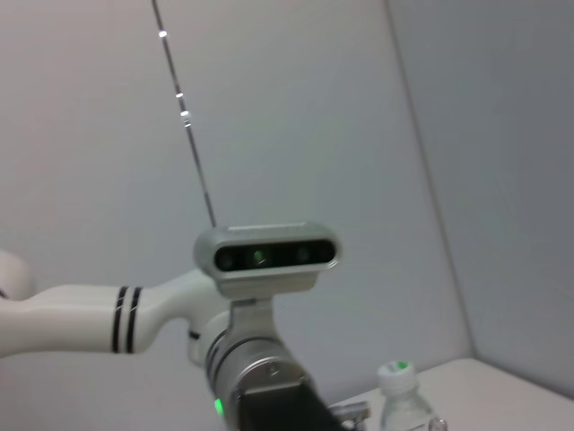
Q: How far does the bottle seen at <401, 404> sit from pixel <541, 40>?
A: 42.5 cm
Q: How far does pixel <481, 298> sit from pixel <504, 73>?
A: 36.1 cm
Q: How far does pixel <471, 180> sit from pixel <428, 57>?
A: 19.7 cm
